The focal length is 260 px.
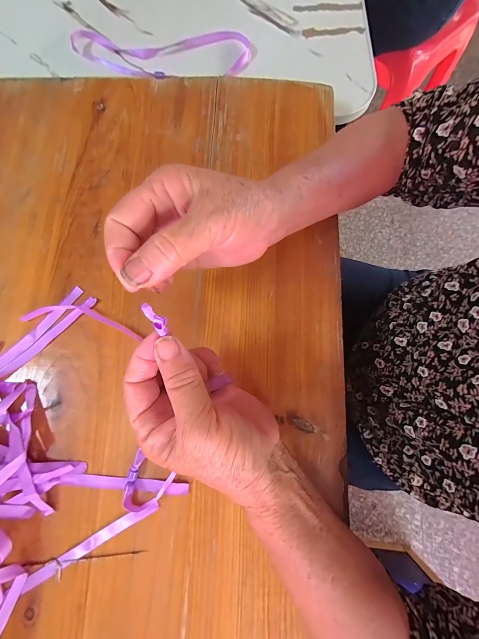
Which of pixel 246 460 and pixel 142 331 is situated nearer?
pixel 246 460

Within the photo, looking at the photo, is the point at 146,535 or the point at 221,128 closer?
the point at 146,535

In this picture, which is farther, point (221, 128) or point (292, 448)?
point (221, 128)

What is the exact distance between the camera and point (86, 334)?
0.263 meters

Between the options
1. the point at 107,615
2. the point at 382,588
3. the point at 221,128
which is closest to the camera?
the point at 382,588

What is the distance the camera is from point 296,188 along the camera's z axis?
7.63 inches

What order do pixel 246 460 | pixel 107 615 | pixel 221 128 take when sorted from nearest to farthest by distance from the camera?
pixel 246 460
pixel 107 615
pixel 221 128

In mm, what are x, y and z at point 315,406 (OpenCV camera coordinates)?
(73, 83, 252)

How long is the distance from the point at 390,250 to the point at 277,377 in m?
1.053

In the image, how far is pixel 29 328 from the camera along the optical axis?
0.265 metres

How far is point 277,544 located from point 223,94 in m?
0.439

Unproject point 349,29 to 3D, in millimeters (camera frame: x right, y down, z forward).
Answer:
(164, -432, 391)

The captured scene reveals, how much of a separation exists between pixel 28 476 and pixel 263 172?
374 mm

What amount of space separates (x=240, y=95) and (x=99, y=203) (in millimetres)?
209

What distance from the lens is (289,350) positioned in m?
0.261

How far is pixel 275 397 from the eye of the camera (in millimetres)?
251

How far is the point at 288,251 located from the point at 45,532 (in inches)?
13.61

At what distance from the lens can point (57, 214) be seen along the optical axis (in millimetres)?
291

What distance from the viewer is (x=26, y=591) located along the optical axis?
0.220 metres

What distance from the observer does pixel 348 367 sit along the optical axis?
0.411 m

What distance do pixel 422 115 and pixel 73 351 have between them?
0.392m

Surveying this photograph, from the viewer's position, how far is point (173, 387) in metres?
0.153

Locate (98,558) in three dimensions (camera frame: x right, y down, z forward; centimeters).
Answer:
(-12.1, 20.6, 22.6)
